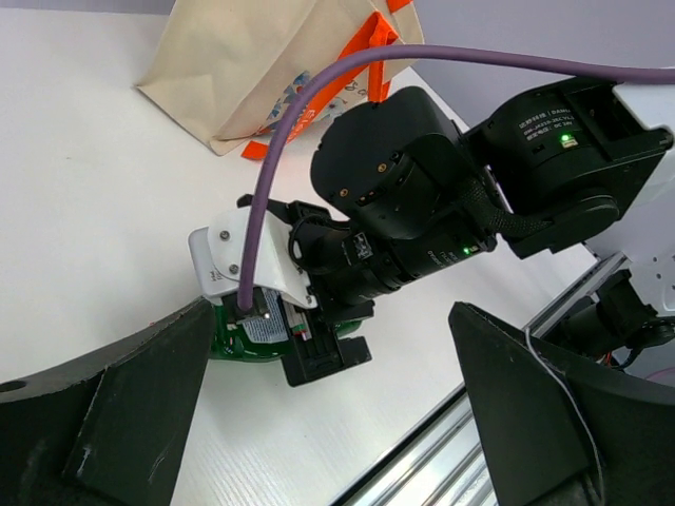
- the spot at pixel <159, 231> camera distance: 42.7 cm
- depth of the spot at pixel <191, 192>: 47.2 cm
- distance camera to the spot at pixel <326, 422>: 38.2 cm
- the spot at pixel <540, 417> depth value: 8.6 cm
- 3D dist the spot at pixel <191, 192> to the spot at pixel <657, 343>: 56.6 cm
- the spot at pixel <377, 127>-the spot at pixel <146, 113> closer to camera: The spot at pixel <377, 127>
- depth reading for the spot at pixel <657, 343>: 47.0 cm
